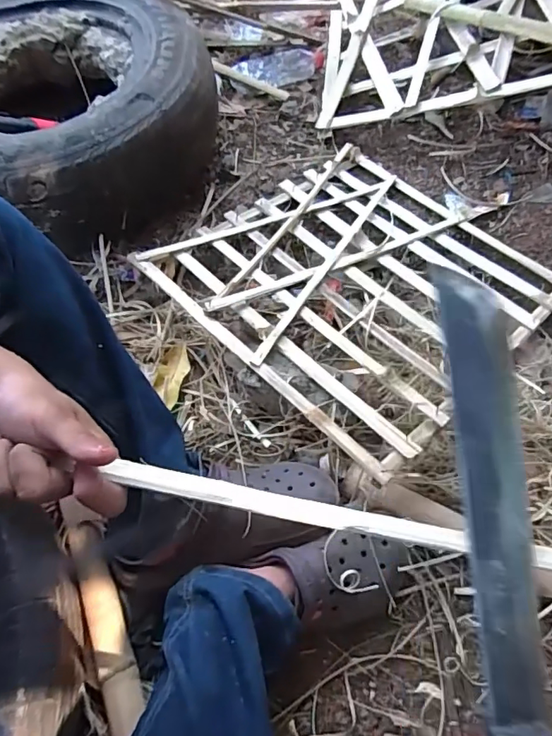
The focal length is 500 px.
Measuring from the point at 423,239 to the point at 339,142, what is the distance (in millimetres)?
335

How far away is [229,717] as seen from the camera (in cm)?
42.8

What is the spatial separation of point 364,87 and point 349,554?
3.165 feet

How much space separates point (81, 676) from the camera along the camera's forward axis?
565 millimetres

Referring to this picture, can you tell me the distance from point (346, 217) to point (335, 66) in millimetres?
448

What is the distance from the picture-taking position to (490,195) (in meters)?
0.915

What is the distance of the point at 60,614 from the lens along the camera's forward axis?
533 mm

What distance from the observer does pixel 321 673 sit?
596mm

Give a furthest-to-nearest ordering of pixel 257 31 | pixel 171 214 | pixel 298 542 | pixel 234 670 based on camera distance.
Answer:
pixel 257 31 → pixel 171 214 → pixel 298 542 → pixel 234 670

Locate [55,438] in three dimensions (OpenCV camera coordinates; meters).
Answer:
(-0.128, 0.040, 0.303)

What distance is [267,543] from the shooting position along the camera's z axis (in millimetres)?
599

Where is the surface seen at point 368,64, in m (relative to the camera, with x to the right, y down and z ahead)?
(0.213, -0.691, 1.075)

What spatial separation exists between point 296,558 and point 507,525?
321mm

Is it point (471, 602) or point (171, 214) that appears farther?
point (171, 214)

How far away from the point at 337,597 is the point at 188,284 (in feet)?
1.704

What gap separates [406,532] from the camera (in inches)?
11.84

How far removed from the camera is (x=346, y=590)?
572 millimetres

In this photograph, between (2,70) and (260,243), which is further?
(2,70)

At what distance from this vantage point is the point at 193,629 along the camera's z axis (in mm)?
529

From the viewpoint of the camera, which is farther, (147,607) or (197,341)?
(197,341)

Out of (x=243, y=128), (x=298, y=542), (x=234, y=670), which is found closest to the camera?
(x=234, y=670)

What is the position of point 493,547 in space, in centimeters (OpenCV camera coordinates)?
(12.6, 10.3, 28.8)

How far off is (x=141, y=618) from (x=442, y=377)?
48.5 centimetres
